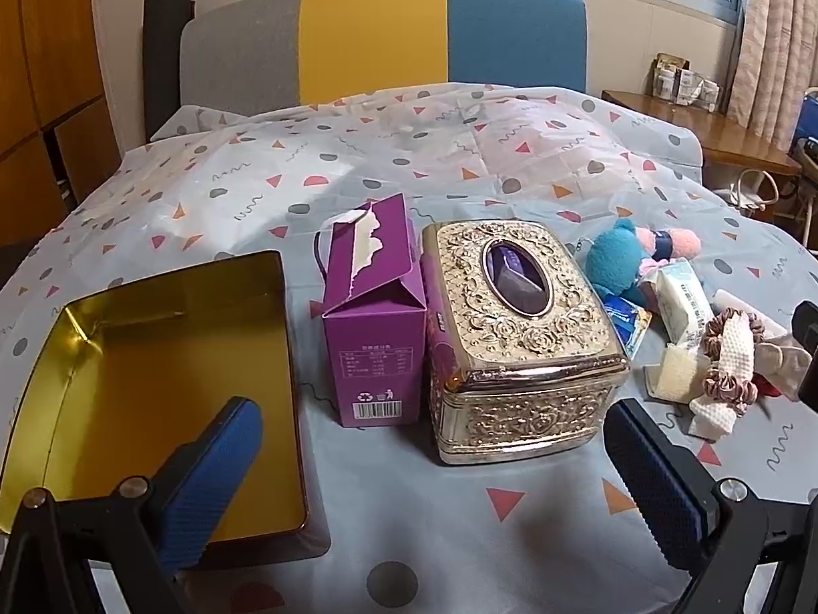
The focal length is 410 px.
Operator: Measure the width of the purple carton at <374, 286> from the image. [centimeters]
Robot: Approximately 5.7 centimeters.
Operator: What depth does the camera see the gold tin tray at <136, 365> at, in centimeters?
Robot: Close to 32.6 centimeters.
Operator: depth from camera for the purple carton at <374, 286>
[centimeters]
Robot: 21.8 centimeters from the camera.
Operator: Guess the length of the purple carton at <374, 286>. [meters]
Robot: 0.162 meters or so.
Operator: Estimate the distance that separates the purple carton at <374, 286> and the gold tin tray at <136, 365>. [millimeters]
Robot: ~297 millimeters
